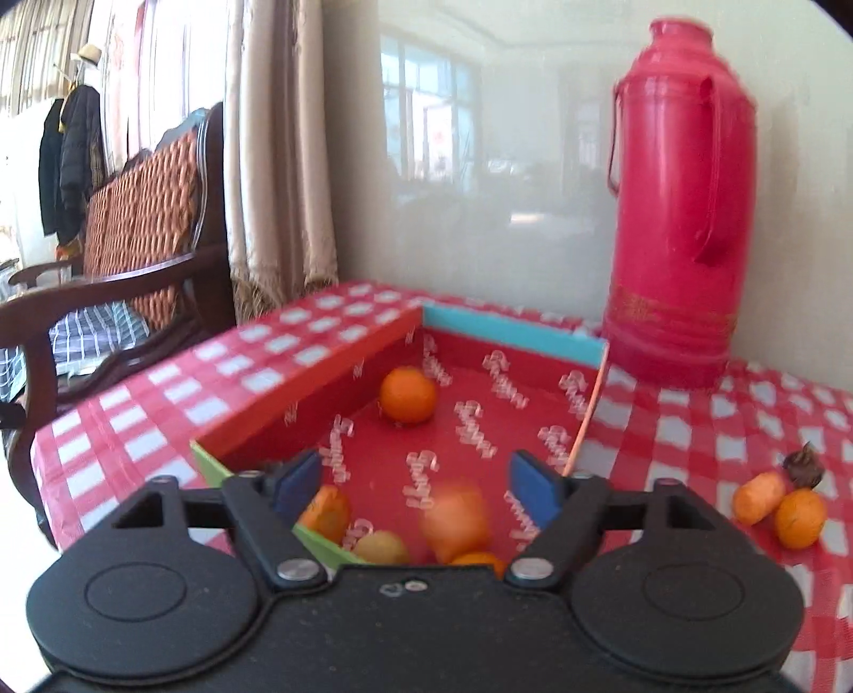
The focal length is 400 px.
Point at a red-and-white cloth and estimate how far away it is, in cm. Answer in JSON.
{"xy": [712, 441], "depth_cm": 24.5}
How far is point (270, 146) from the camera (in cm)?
53.7
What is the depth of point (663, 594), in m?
0.044
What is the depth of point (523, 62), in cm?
39.6
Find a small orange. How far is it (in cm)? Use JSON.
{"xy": [407, 393], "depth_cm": 27.1}
